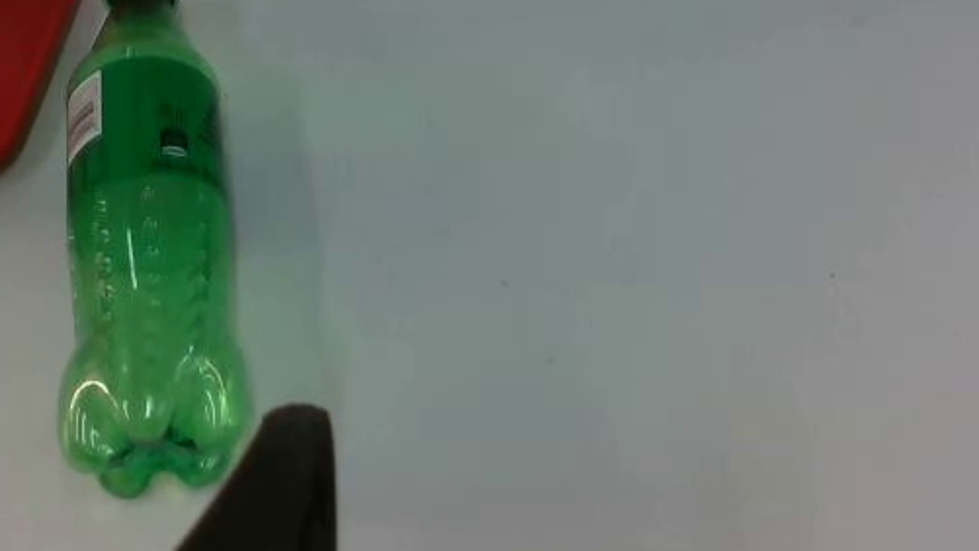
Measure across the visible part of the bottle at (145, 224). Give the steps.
True span ≈ 5.7 cm
Edges: (69, 224), (231, 224)
Apparent span = 231 - 69 = 162 px
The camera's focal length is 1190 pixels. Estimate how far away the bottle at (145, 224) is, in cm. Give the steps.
Distance from the camera = focal length * true span / apparent span = 1190 * 5.7 / 162 = 41.9 cm
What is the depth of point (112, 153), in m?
0.425
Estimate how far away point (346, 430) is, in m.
0.417
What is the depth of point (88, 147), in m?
0.434
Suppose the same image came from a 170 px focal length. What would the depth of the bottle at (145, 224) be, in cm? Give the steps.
Distance from the camera = focal length * true span / apparent span = 170 * 5.7 / 162 = 6.0 cm
